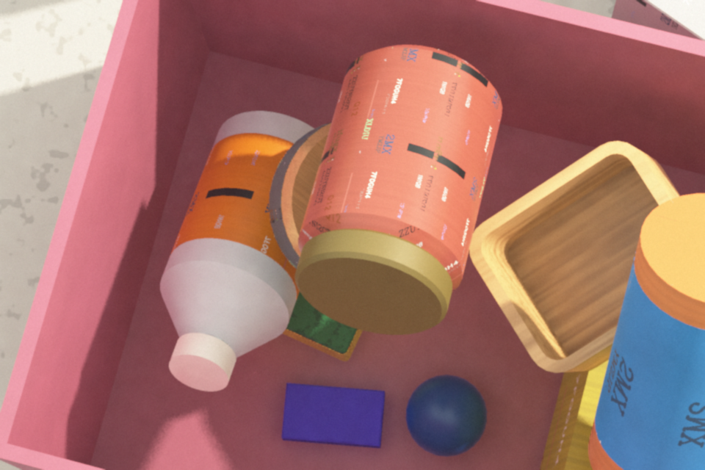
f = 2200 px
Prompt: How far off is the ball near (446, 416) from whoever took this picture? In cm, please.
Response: roughly 113.3 cm

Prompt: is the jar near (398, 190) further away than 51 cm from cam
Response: yes

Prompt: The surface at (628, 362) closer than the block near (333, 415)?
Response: yes

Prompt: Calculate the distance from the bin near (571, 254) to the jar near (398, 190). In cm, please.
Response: roughly 15.1 cm

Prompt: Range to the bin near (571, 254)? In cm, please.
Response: roughly 107.6 cm

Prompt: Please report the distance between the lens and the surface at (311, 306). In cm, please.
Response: roughly 115.2 cm

